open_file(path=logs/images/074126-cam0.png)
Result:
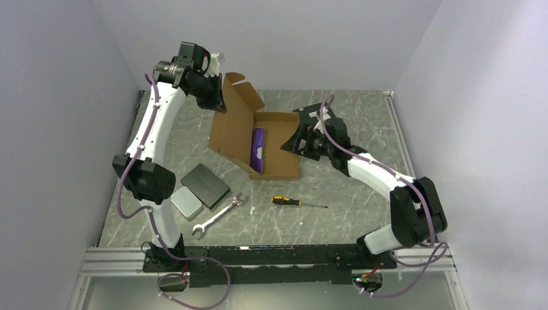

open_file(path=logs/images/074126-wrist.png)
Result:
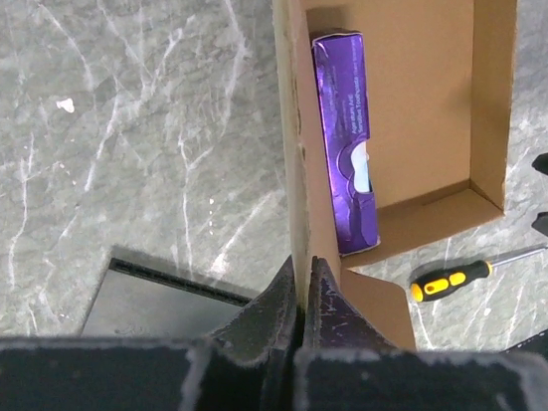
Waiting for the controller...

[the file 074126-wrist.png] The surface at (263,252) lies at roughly 43 cm from the camera.
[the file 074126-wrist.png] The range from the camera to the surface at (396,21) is 38 cm.
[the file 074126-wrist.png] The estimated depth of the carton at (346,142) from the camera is 35 cm.
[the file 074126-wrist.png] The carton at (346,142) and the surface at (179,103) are 14 cm apart.
